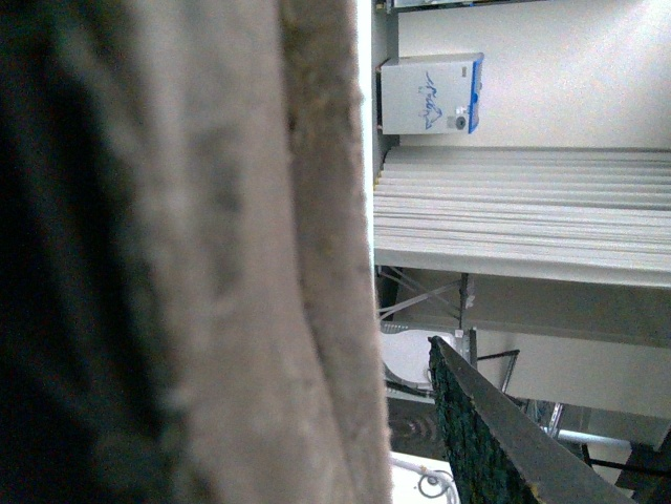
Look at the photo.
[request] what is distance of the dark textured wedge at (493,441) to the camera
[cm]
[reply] About 7.0 cm.
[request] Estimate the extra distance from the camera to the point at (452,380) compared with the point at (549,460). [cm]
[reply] About 2.1 cm.
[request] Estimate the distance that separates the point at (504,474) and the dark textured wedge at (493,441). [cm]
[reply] About 0.5 cm.
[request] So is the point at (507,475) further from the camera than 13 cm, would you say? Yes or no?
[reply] No.
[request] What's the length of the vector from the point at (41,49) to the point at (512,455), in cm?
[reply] About 10.8 cm.
